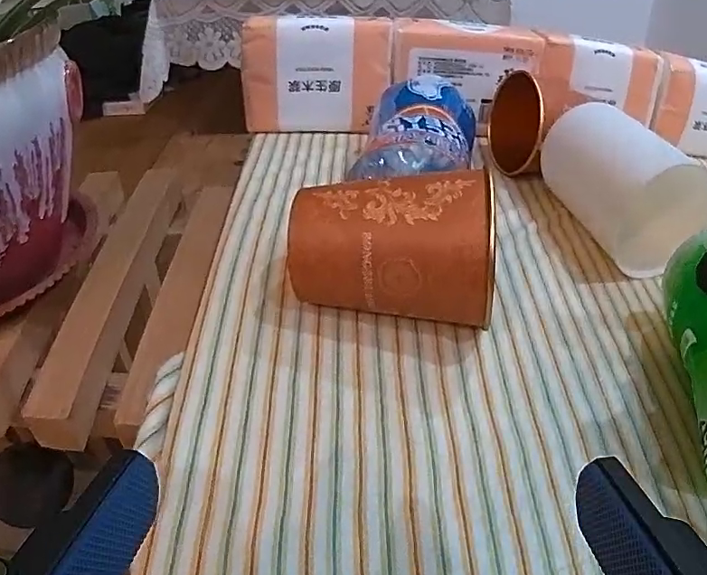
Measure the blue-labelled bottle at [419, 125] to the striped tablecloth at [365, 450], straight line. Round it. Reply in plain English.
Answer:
Just about 0.16 m.
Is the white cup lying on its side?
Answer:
Yes, it is.
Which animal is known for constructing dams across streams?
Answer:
The beaver is known for constructing dams across streams.
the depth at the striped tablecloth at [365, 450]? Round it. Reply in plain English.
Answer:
Close to 0.20 m.
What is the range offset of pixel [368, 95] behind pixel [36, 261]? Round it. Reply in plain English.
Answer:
I'd say 0.12 m.
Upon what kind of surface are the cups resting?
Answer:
The cups are resting on a pale cloth with multicoloured stripes.
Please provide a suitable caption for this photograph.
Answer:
Overturned cups and bottles lie before a row of packages, as viewed from between two gripper fingers.
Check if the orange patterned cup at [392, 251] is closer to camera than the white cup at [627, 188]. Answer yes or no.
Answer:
Yes.
